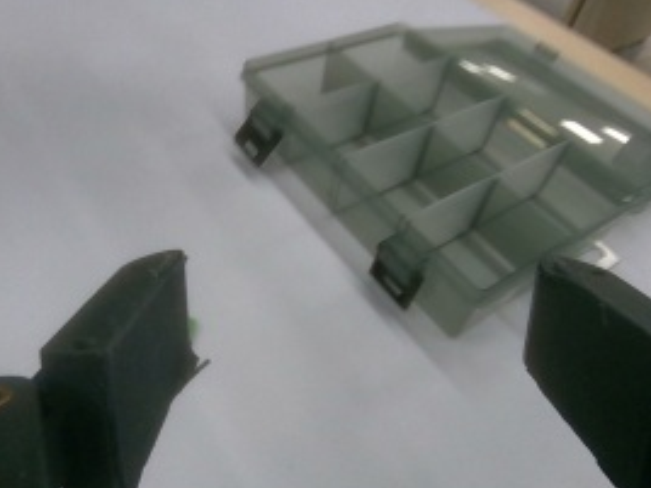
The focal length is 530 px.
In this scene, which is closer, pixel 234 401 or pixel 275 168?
pixel 234 401

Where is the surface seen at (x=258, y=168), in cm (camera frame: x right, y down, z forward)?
(-4.0, -4.4, 31.2)

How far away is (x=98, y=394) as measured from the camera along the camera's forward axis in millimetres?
64

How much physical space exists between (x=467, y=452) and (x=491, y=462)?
0.01 meters

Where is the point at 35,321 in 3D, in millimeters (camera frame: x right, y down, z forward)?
(-128, 34, 228)

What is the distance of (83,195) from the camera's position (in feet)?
0.92

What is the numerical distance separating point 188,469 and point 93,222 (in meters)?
0.14

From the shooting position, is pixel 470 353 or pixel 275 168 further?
pixel 275 168

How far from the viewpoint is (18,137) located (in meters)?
0.30

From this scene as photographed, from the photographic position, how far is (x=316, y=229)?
28.7 centimetres

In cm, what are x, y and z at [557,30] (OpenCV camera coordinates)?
(22.9, -21.2, 52.8)

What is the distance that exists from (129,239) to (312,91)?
6.16 inches

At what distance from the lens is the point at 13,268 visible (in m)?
0.24

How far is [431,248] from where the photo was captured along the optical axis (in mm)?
232

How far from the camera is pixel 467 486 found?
0.21 m

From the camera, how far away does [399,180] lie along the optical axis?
12.31 inches

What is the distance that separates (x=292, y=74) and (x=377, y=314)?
6.55 inches

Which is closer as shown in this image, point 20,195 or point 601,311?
point 601,311

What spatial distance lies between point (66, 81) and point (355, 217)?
0.720 ft

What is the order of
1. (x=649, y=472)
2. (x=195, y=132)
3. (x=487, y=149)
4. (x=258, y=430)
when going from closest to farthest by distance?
(x=649, y=472)
(x=258, y=430)
(x=195, y=132)
(x=487, y=149)

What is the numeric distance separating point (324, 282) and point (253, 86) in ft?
0.41

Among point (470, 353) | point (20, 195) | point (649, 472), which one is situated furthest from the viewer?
point (20, 195)

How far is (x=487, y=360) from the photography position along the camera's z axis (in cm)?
24.8
